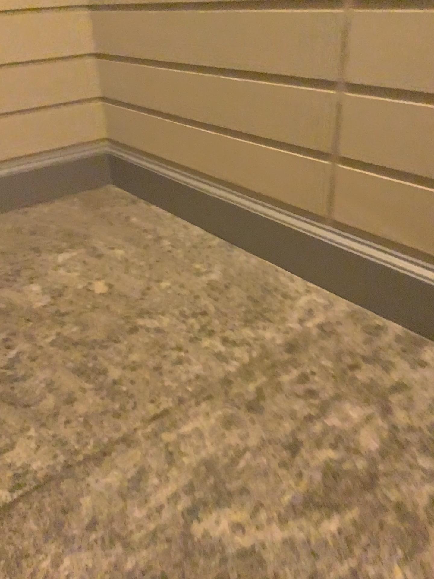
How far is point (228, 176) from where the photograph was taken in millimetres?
2779

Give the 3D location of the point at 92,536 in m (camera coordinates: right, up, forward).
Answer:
(-0.34, -0.70, 1.35)

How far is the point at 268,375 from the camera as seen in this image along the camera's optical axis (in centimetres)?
188

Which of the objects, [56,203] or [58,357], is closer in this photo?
[58,357]

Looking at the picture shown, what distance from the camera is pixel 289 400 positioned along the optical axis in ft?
5.78

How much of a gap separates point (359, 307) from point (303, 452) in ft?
2.97

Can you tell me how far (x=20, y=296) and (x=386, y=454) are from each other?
185cm

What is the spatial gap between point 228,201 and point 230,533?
1864 mm

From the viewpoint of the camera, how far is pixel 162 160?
3246 mm

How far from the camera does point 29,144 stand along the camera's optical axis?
3.49 metres

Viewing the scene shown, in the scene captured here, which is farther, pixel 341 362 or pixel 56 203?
pixel 56 203

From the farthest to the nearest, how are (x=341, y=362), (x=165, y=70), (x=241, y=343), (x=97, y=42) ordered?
(x=97, y=42) → (x=165, y=70) → (x=241, y=343) → (x=341, y=362)

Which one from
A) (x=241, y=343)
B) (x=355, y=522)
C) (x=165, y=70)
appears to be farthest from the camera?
(x=165, y=70)

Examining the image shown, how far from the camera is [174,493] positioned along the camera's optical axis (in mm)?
1452

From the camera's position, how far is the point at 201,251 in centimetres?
280

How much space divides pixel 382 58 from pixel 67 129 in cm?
253

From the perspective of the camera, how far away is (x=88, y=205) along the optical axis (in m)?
3.49

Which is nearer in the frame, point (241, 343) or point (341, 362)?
point (341, 362)

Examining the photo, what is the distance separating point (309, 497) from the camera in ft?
4.66

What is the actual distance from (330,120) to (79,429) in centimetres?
161

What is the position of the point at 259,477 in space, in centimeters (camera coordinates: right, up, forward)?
(13, -60, 149)

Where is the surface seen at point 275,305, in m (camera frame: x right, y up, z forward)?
(0.28, -0.11, 2.30)

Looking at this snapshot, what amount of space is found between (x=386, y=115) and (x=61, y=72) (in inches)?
98.6
